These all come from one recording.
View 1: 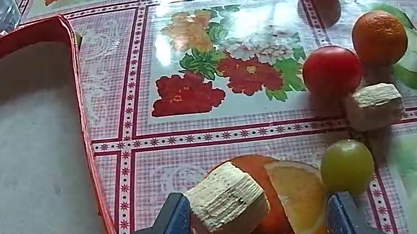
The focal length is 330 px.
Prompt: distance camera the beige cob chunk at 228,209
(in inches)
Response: Relative to the camera, the beige cob chunk at 228,209 sits at a depth of 4.8 in.

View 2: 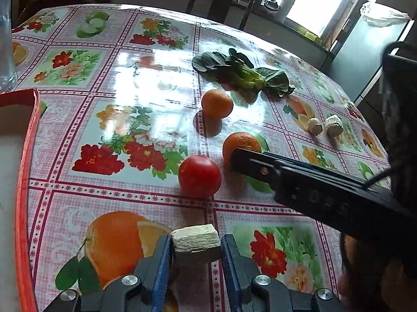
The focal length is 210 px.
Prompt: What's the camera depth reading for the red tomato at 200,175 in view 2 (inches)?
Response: Relative to the camera, the red tomato at 200,175 in view 2 sits at a depth of 5.7 in.

